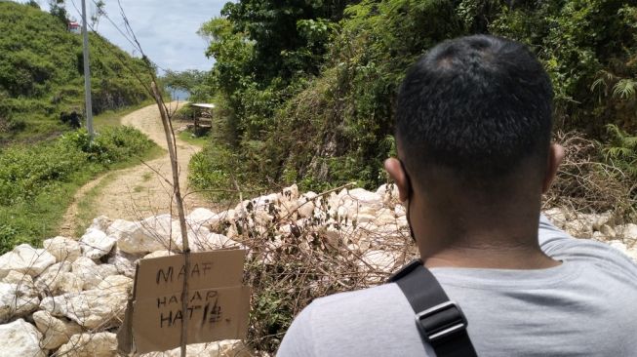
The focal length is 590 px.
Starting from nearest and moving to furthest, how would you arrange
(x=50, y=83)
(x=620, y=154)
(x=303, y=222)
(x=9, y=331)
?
(x=9, y=331) < (x=303, y=222) < (x=620, y=154) < (x=50, y=83)

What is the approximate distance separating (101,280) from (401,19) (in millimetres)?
5014

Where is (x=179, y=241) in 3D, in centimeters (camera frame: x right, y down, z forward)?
(-92, 41, 388)

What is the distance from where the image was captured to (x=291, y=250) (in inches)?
127

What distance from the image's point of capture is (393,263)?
3113 millimetres

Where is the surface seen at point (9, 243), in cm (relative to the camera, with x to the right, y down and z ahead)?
(-381, 80, 726)

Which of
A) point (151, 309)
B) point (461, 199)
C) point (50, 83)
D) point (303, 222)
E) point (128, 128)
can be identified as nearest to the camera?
point (461, 199)

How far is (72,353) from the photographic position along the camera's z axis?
9.45 feet

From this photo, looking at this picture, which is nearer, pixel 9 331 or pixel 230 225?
pixel 9 331

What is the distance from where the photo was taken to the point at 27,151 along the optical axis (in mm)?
16391

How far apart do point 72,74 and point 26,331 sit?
30.7m

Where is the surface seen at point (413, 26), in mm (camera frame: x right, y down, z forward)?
(1131, -1812, 7039)

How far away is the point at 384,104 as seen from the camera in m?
7.09

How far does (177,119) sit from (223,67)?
554 inches

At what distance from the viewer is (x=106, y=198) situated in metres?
11.1

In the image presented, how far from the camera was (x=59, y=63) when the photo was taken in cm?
3086

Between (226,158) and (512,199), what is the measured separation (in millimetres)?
10723

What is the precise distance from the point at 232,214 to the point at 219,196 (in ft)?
11.9

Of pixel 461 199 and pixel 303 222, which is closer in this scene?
pixel 461 199

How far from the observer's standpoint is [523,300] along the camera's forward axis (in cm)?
77

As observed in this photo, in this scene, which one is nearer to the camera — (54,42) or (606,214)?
(606,214)

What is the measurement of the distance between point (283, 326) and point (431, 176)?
227 centimetres

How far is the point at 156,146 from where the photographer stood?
66.8 ft
